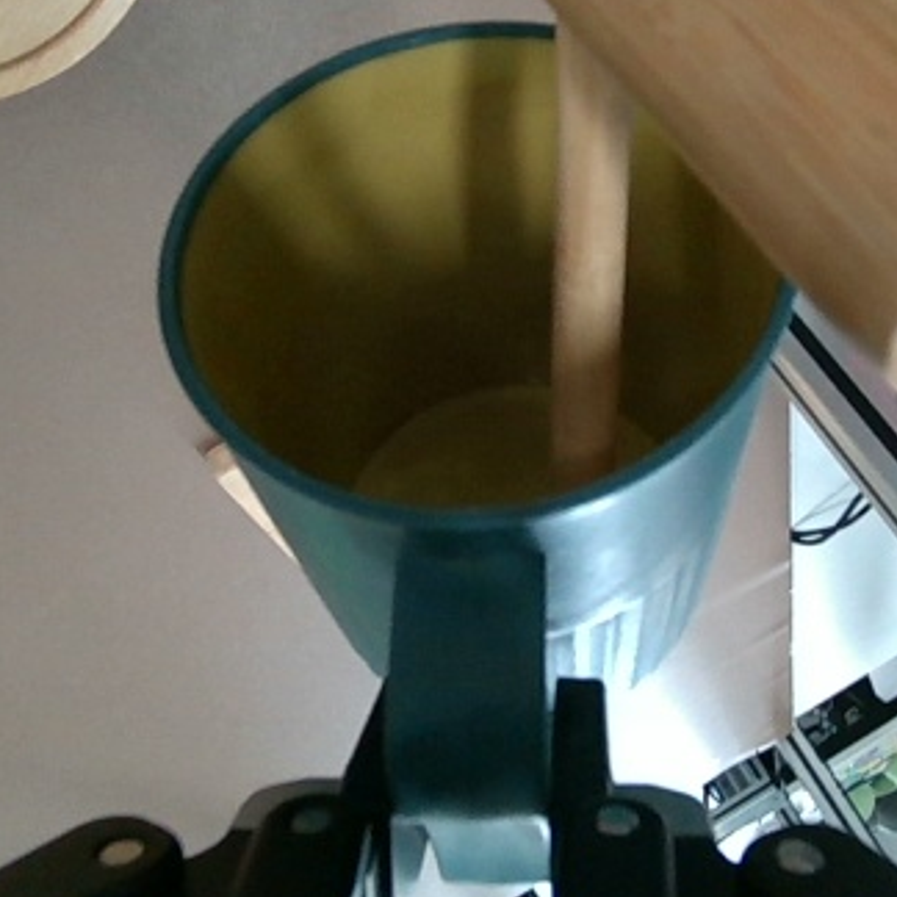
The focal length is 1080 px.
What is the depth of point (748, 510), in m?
0.909
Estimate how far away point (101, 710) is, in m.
0.643
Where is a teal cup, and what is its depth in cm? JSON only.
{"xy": [361, 236], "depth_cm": 18.0}
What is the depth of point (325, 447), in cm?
19.3
